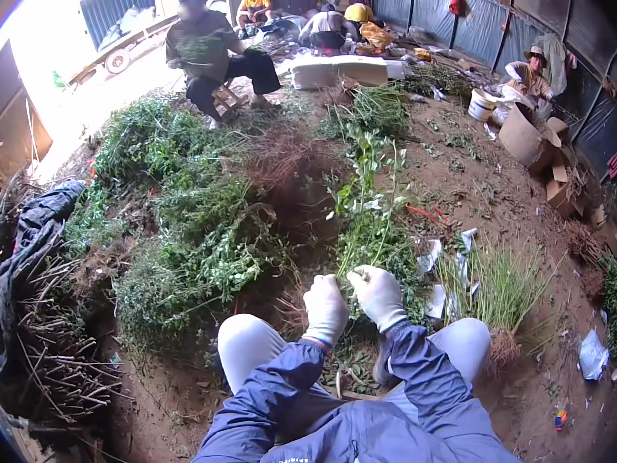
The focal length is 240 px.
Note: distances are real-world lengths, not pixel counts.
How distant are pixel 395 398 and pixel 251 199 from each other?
85.3 cm

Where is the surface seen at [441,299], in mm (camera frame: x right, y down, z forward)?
(595, 302, 912)

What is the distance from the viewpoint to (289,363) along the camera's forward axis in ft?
1.249

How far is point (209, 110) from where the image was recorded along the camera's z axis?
4.496 ft

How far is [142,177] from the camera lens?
1.311 m

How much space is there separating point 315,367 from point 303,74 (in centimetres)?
196.8

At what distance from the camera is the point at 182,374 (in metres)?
0.799

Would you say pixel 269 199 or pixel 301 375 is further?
pixel 269 199

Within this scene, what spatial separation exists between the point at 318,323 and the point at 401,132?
1.535 m

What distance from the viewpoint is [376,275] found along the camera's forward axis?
43.6 cm

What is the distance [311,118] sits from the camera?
5.347ft

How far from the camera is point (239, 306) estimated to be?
874 mm

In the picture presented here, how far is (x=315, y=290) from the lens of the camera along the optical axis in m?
0.506

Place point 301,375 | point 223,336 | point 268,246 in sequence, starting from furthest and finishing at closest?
point 268,246, point 223,336, point 301,375

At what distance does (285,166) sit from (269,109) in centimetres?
98.0

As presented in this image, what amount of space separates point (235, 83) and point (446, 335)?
267.0 centimetres

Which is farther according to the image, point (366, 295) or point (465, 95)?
point (465, 95)

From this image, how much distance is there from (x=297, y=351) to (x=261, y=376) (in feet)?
0.281

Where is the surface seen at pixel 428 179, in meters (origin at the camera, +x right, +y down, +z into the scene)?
(0.738, -0.321, 1.298)

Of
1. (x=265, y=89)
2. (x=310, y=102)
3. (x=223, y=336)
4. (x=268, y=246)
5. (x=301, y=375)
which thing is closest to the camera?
(x=301, y=375)

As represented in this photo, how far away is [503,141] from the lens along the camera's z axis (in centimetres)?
167.4

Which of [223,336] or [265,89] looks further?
[265,89]

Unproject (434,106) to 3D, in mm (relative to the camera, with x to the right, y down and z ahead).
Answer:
(1240, -1245, 1863)
